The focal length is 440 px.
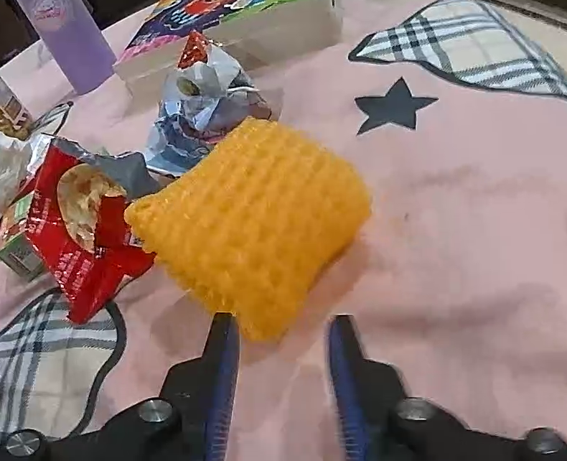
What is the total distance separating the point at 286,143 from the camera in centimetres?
15.7

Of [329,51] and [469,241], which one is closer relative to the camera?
[469,241]

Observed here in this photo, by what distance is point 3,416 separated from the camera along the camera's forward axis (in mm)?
176

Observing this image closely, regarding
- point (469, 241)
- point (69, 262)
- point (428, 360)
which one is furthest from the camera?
point (69, 262)

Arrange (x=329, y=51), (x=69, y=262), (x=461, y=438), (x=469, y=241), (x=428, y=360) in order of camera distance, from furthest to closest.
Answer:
(x=329, y=51) > (x=69, y=262) > (x=469, y=241) > (x=428, y=360) > (x=461, y=438)

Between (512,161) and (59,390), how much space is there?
0.22 metres

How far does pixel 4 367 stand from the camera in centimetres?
19.7

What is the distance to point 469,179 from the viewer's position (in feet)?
0.57

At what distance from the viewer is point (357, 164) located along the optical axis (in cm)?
20.6

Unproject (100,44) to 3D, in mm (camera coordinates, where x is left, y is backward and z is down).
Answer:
(206, -434, -207)

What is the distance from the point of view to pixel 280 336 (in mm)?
154

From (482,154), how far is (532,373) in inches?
4.00

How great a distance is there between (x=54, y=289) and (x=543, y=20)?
1.47 metres

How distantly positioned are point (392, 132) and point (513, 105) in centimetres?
6.4

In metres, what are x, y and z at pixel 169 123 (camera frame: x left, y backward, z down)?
(0.061, -0.226, -0.057)

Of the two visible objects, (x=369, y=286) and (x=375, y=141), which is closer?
(x=369, y=286)

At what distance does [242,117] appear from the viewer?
22.5 centimetres

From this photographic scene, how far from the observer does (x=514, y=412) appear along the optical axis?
10.8 centimetres

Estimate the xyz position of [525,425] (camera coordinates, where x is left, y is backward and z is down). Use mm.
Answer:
(-69, -103, 56)

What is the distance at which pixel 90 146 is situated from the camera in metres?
0.34

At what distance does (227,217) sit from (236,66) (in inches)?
4.36

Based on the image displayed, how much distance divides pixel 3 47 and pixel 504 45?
393.7cm

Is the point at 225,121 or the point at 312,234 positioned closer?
the point at 312,234
